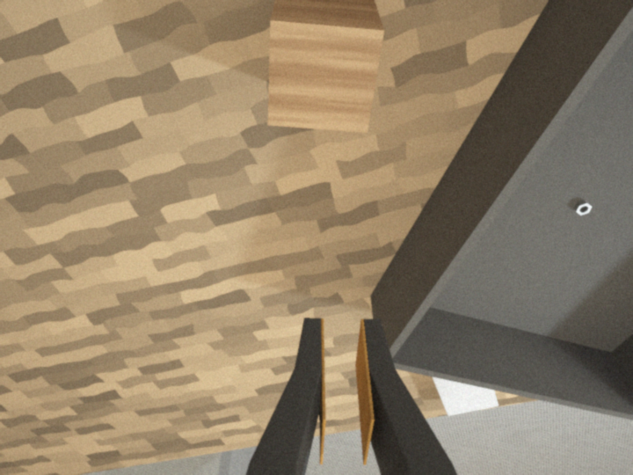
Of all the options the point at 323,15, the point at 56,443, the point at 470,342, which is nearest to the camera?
the point at 323,15

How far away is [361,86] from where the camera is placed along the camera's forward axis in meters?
0.265

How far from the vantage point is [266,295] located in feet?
1.479

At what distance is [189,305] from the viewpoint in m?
0.459

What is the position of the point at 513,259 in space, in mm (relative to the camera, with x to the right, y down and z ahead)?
(166, 18, 417)

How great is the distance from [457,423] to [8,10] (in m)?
1.847

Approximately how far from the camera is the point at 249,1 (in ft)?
0.954

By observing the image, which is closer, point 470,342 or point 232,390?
point 470,342

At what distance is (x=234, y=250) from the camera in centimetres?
41.5

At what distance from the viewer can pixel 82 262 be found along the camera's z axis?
424 mm

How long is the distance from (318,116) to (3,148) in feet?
0.776

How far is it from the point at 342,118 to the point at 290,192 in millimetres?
111

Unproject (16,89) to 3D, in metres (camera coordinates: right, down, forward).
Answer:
(-0.197, -0.097, 0.325)

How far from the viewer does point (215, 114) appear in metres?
0.337

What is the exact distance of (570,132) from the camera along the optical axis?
1.121ft

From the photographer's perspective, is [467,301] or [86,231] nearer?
[86,231]

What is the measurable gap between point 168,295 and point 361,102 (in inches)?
10.65
